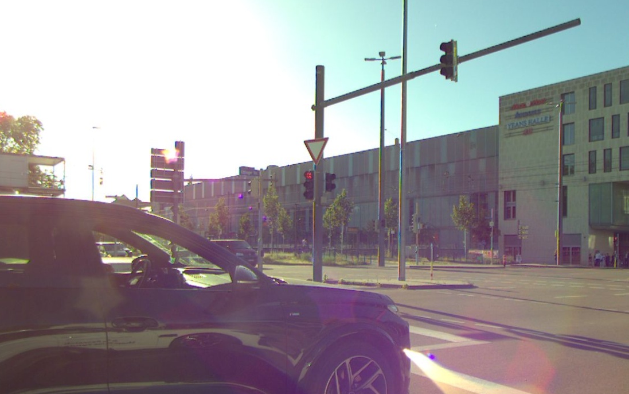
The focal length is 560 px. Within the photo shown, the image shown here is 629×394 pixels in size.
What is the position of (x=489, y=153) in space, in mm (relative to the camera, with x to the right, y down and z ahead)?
(23253, -5457, 76807)

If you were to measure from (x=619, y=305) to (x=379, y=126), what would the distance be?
29.5m

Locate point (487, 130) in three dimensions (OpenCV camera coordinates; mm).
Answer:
(22965, -8399, 77432)

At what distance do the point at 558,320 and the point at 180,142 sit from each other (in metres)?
26.6

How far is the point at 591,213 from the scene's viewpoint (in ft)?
215

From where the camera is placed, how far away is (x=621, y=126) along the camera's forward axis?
63.8 metres

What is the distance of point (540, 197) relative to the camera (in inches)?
2771

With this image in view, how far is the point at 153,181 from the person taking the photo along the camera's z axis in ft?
106

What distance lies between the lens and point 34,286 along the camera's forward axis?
2904 mm

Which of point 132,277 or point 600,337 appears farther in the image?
point 600,337

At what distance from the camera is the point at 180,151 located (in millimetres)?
33239

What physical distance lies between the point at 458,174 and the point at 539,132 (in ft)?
41.6

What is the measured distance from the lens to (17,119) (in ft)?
214

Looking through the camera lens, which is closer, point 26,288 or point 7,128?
point 26,288

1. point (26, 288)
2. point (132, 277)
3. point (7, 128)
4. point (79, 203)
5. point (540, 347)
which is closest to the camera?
point (26, 288)

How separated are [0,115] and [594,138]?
220 ft

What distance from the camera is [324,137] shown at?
16.3 metres

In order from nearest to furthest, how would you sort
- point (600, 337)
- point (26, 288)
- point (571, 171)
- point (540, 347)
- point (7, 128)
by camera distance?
point (26, 288) < point (540, 347) < point (600, 337) < point (7, 128) < point (571, 171)

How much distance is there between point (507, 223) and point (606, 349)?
69.1 meters

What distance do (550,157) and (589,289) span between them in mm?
56649

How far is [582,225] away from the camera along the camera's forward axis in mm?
66128

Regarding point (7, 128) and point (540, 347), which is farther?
point (7, 128)

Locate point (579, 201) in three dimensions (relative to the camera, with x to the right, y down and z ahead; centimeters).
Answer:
(3047, 57, 6670)
